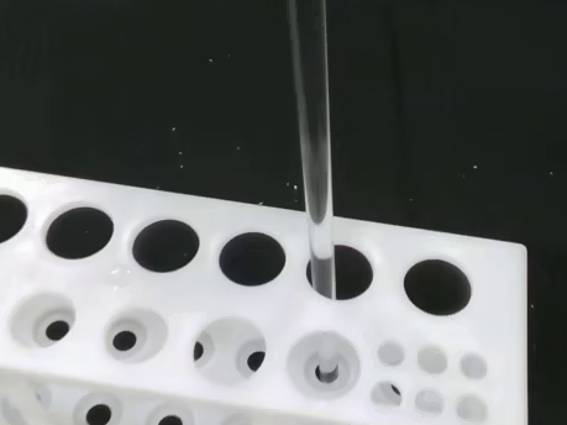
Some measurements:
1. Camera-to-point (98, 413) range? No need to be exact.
30 cm
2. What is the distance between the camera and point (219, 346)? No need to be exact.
31 cm
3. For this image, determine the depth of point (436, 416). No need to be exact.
21 cm
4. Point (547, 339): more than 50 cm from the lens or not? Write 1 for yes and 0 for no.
0
